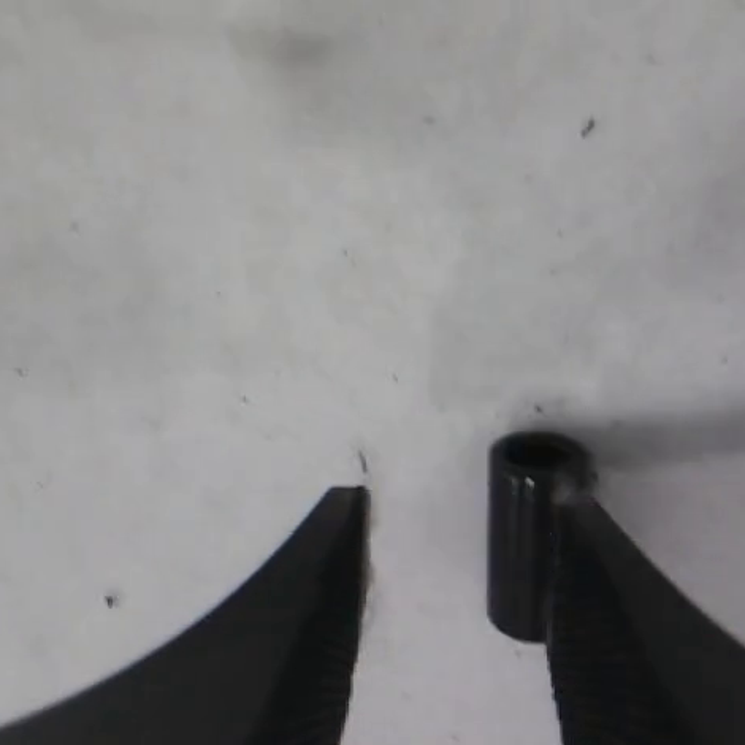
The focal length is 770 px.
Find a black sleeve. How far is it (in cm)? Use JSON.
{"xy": [533, 531], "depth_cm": 13.4}
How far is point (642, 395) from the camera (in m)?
0.133
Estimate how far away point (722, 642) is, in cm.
8.1
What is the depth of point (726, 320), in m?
0.124
